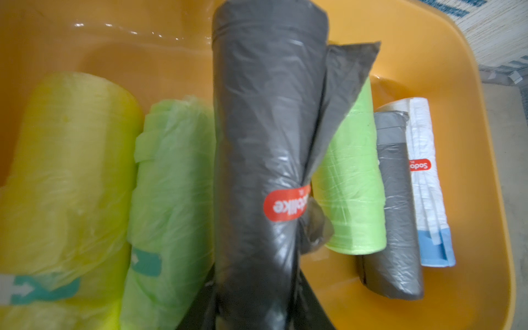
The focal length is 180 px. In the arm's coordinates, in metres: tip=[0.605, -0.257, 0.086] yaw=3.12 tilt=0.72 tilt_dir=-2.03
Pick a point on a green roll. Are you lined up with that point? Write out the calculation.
Green roll: at (347, 182)
Going straight down, the gripper lands at: (255, 264)
Gap right in the picture: about 0.068 m
Gap up in the picture: about 0.040 m
Picture right, in the arm's axes = (cos(yaw), sin(yaw)) = (cos(3.12), sin(3.12)) = (-1.000, 0.022)
Picture up, in the arm's axes = (-sin(yaw), cos(yaw)) = (-0.022, -1.000)
Move = gap right * picture right + gap up * picture up = 0.068 * (-1.000, 0.022) + 0.040 * (-0.022, -1.000) = (-0.069, -0.039) m
Goal = tip + move = (0.605, -0.257) + (-0.069, -0.039) = (0.536, -0.296) m
Distance to move = sqrt((-0.069)^2 + (-0.039)^2) = 0.079 m
Lined up (within 0.02 m)? 0.079 >= 0.02, so no
